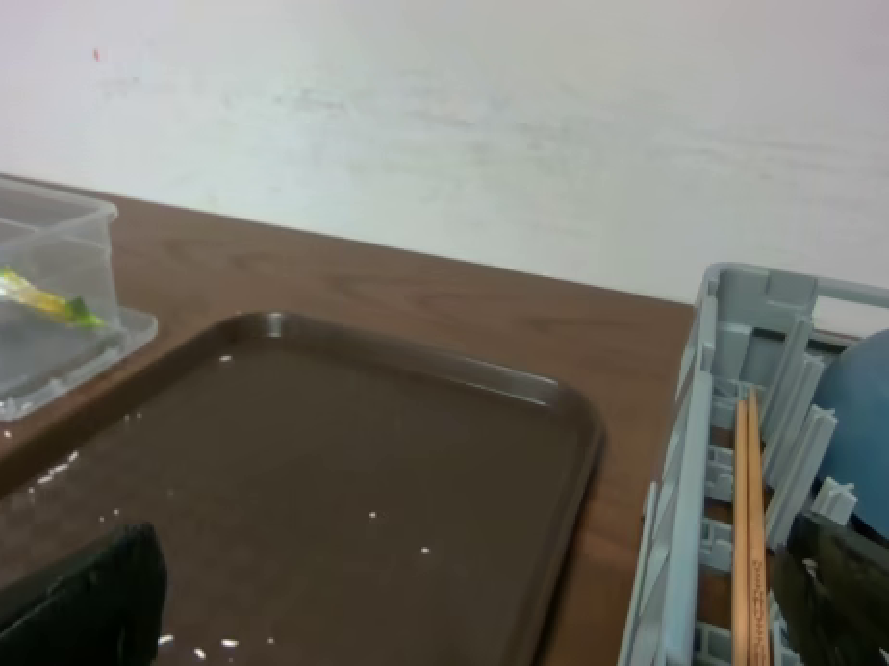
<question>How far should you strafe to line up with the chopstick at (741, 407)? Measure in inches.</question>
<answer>7.3 in right</answer>
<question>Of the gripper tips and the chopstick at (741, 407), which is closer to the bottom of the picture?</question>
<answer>the gripper tips</answer>
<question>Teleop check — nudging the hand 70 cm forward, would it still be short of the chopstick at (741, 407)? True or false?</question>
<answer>false</answer>
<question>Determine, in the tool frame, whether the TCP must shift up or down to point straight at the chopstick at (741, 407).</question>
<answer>down</answer>
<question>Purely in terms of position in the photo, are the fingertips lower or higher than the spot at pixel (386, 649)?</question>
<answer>higher</answer>
